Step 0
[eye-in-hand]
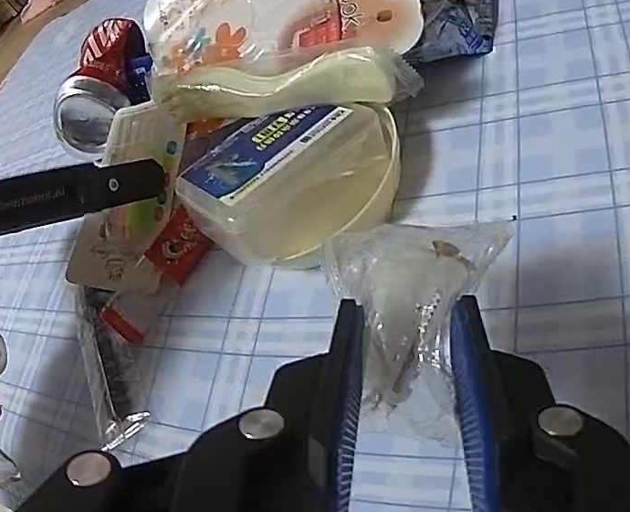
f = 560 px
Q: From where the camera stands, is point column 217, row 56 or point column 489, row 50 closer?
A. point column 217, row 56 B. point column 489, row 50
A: B. point column 489, row 50
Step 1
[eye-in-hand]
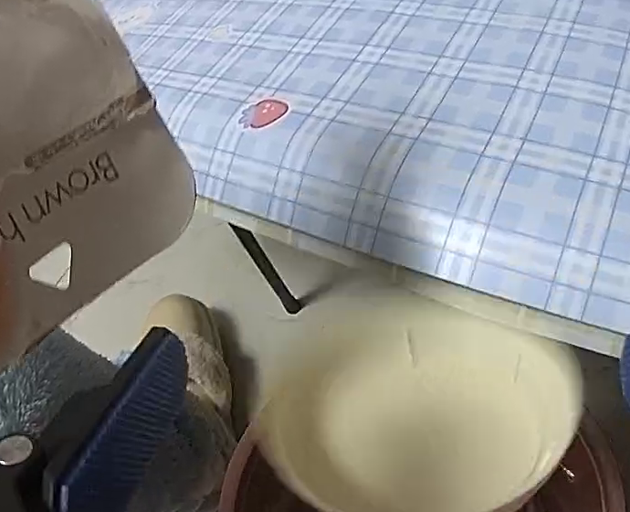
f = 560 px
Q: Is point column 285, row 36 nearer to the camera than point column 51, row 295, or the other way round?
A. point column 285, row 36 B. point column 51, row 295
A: B. point column 51, row 295
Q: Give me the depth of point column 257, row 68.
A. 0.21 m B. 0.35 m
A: B. 0.35 m
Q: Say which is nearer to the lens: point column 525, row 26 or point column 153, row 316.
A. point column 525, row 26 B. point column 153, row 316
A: A. point column 525, row 26
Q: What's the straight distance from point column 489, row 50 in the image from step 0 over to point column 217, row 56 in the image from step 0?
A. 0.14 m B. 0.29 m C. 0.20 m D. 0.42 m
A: A. 0.14 m
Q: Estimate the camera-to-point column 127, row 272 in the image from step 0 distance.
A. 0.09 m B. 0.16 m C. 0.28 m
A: C. 0.28 m
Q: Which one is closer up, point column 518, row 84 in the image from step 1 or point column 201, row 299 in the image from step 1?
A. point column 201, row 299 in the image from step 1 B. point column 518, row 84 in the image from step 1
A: B. point column 518, row 84 in the image from step 1
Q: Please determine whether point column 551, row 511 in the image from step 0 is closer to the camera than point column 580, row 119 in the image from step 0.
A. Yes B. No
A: A. Yes
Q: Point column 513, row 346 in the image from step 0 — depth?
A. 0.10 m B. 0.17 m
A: B. 0.17 m
